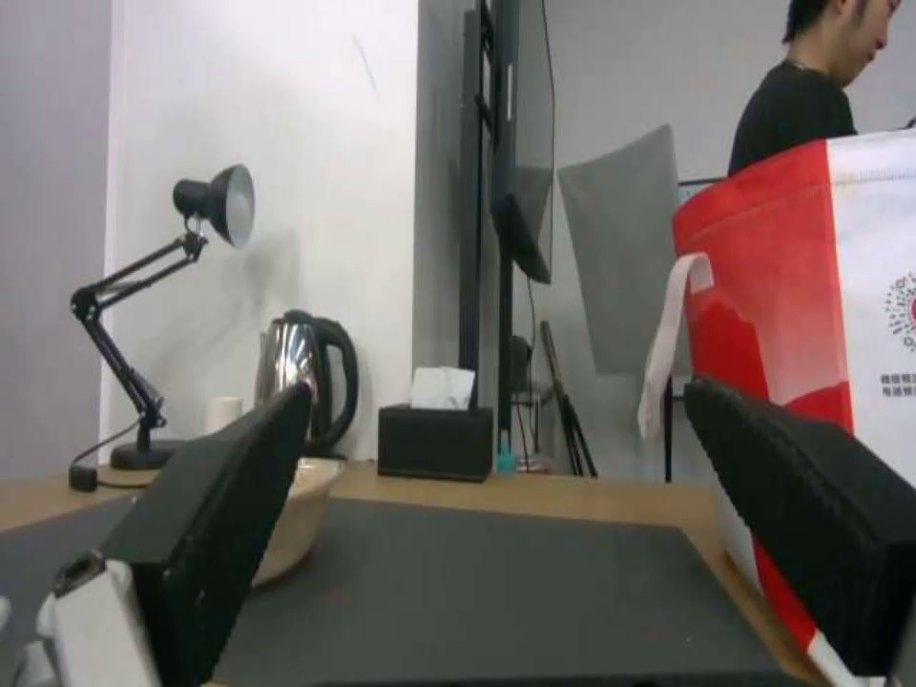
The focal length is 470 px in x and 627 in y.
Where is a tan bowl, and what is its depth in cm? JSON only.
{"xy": [301, 516], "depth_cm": 41.0}
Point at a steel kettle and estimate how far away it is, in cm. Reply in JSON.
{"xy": [297, 340], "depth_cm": 89.1}
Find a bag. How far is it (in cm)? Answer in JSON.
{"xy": [797, 263], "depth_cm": 31.1}
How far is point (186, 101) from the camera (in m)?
1.109
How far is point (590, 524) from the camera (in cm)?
60.4
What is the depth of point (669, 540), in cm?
55.5
